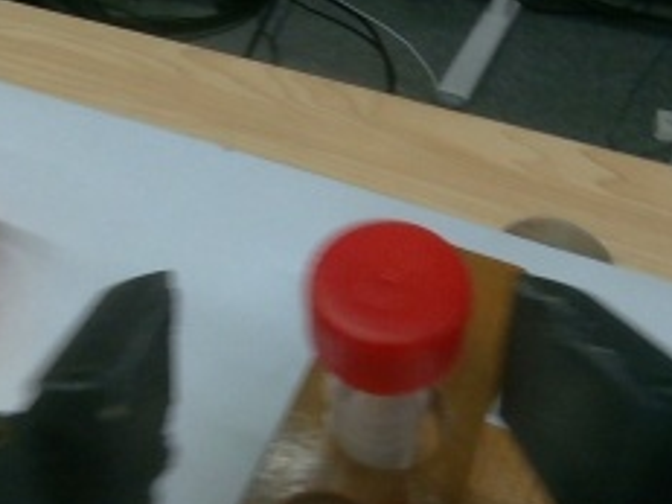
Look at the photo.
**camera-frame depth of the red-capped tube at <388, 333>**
3.2 inches.

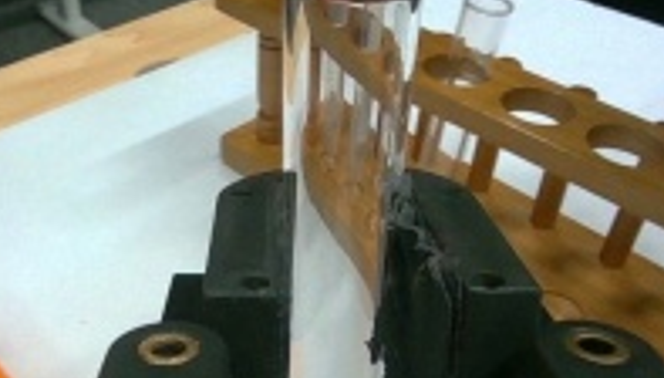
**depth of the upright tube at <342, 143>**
3.0 inches.

